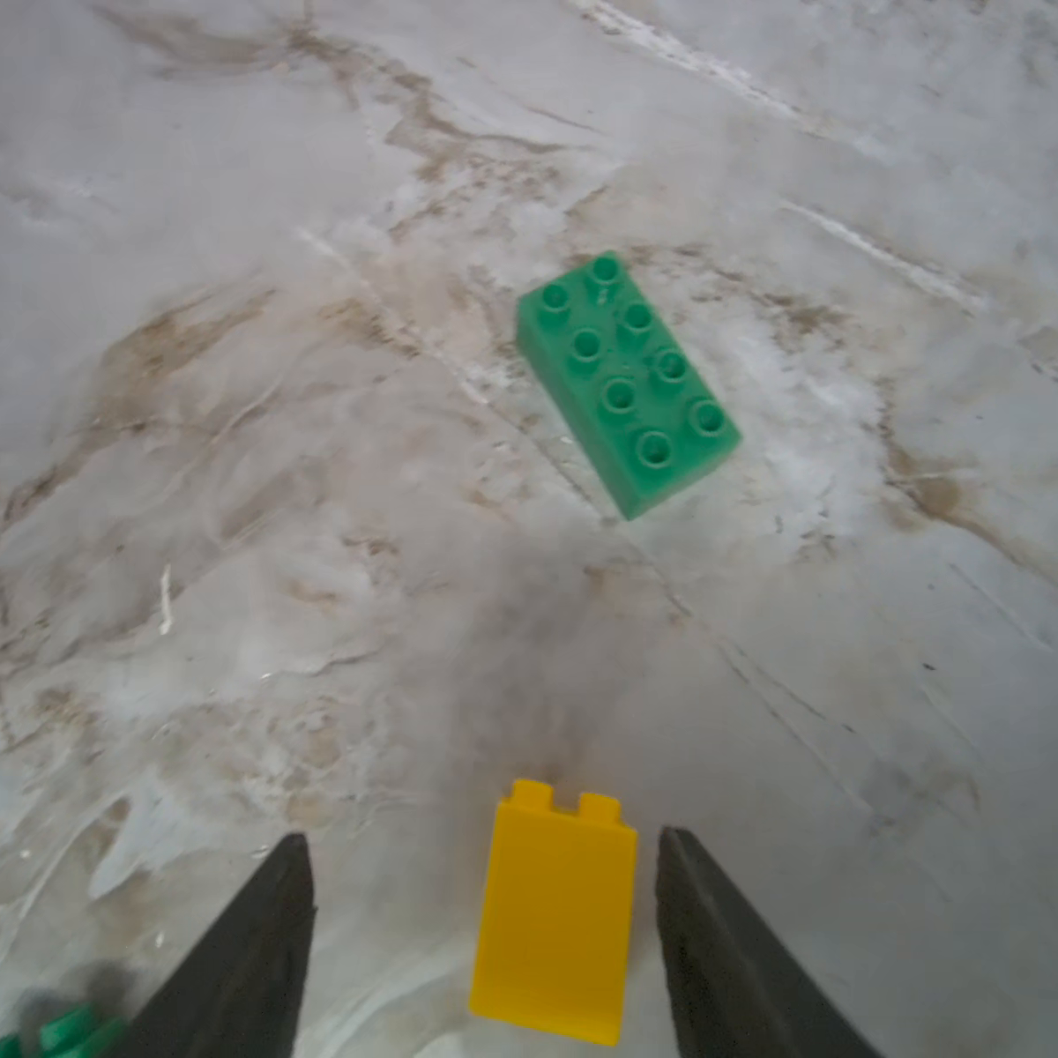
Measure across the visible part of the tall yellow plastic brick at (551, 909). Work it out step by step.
Actual span ≈ 3.1 cm
Edges: (484, 900), (630, 921)
Span in the image = √((630 − 484)² + (921 − 900)²) = 148 px
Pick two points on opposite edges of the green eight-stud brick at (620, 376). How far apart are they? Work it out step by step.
Actual span ≈ 6.2 cm
Edges: (559, 277), (688, 484)
Span in the image = √((688 − 559)² + (484 − 277)²) = 244 px
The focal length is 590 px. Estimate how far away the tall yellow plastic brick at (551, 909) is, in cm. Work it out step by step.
Depth = focal length × actual span ÷ span in the image = 590 × 3.1 ÷ 148 = 12.4 cm
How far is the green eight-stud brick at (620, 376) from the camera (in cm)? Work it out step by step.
Depth = focal length × actual span ÷ span in the image = 590 × 6.2 ÷ 244 = 15.0 cm
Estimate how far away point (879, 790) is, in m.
0.147
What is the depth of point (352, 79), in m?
0.214
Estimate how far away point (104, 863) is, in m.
0.147
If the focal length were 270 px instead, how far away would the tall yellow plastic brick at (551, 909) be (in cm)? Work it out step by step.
Depth = focal length × actual span ÷ span in the image = 270 × 3.1 ÷ 148 = 5.7 cm
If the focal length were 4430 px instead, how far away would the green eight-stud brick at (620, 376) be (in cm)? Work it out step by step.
Depth = focal length × actual span ÷ span in the image = 4430 × 6.2 ÷ 244 = 112.6 cm
